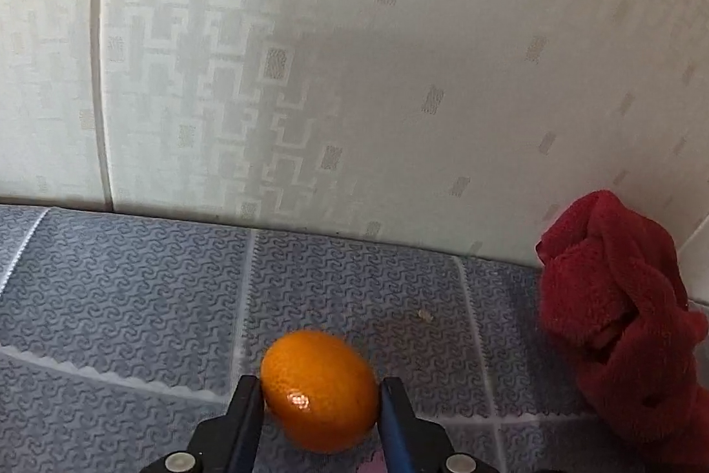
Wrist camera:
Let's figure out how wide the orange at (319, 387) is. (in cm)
Probably around 3.0 cm.
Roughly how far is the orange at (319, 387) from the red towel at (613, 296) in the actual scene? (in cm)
roughly 12.6 cm
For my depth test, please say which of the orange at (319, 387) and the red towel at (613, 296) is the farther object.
I'd go with the red towel.
